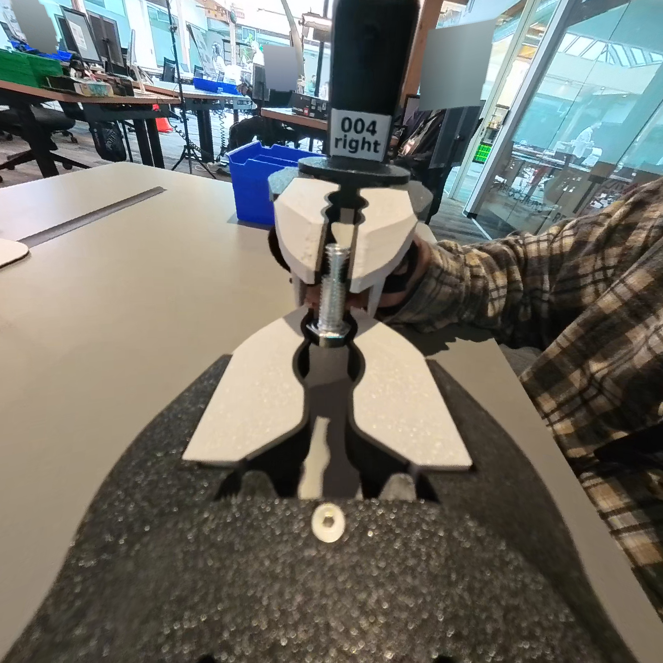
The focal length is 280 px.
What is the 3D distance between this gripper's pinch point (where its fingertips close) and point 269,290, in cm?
22.6

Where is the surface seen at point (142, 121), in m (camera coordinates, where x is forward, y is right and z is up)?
(2.437, -1.656, 1.838)

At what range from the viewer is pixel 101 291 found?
29.5cm

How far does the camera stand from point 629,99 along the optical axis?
2.47 metres

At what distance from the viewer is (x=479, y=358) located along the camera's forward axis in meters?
0.32

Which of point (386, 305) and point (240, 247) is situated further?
point (240, 247)

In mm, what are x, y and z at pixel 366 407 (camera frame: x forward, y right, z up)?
(77, 10, -21)

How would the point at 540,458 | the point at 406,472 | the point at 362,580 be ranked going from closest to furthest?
the point at 362,580 < the point at 406,472 < the point at 540,458

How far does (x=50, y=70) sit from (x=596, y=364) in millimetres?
2673

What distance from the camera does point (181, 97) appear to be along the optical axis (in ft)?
7.88

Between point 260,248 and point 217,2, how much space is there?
22.771 ft

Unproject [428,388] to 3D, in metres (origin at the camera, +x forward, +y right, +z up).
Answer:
(0.083, 0.029, -0.017)

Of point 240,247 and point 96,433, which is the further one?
point 240,247

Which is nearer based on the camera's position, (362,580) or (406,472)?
(362,580)

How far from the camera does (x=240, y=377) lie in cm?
8.6

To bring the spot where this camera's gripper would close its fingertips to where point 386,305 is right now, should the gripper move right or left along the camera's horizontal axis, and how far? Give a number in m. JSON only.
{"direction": "right", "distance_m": 0.052}

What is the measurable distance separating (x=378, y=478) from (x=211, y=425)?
0.04 meters

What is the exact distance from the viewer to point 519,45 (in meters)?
3.54

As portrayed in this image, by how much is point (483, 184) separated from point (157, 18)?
18.476 feet

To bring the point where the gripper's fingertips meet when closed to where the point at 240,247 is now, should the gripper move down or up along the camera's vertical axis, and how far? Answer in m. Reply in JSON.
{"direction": "up", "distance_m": 0.121}

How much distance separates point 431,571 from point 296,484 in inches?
6.16

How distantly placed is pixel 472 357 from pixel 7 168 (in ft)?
12.43

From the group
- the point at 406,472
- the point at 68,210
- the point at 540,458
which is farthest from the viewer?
the point at 68,210

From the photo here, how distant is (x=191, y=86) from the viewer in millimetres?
3344

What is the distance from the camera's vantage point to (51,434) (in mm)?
180

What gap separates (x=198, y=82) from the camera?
135.12 inches

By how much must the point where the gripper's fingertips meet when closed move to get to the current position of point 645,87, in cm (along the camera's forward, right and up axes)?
(221.9, 266.6, 206.0)
